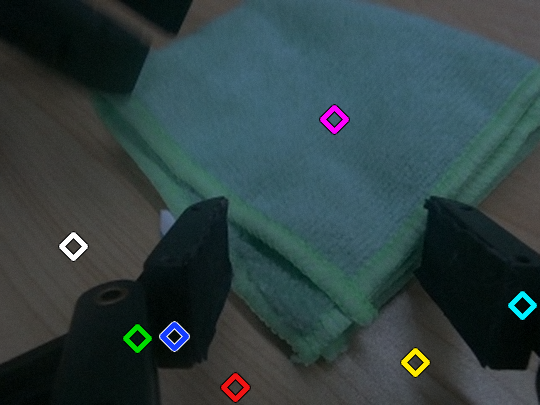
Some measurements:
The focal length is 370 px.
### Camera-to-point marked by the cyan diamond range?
6.2 cm.

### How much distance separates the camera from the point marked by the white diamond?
13.4 cm.

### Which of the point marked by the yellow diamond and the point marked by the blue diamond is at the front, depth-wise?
The point marked by the blue diamond.

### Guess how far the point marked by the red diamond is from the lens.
10.0 cm.

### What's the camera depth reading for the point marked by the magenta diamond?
11.6 cm.

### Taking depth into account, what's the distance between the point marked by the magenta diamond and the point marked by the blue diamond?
8.0 cm.

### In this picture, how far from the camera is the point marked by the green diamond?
5.5 cm.

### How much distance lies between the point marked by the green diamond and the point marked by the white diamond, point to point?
9.4 cm.

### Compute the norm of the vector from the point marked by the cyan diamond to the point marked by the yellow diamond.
4.2 cm.

